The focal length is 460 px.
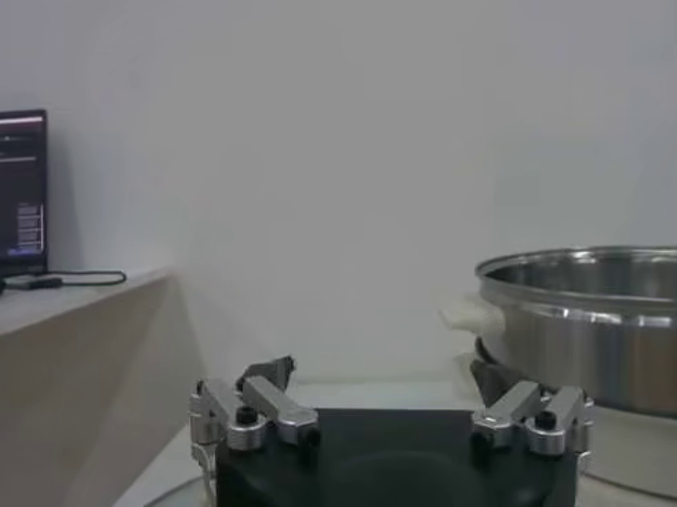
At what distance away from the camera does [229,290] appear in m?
0.751

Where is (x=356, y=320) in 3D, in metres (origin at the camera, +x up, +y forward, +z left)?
(-0.107, 0.727, -0.030)

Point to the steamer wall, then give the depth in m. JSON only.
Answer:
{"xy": [640, 328], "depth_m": 0.273}

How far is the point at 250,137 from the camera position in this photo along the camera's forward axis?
2.367 ft

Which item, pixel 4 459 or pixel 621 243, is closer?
pixel 621 243

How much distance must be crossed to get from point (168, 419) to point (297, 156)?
0.499 m

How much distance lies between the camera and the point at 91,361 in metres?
0.799

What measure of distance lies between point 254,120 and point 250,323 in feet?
1.061

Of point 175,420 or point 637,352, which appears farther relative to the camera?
point 175,420

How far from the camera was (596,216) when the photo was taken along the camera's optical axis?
0.658m

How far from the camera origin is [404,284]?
2.331 feet

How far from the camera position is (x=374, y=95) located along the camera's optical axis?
690mm

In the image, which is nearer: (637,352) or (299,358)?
(637,352)

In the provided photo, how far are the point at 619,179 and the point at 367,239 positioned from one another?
389 millimetres

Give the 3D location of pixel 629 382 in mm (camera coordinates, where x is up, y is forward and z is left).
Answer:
(-83, 279, -188)

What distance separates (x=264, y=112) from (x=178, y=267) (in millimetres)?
287

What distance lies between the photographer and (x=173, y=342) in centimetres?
77.5

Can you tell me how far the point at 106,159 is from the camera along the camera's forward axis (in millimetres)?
757
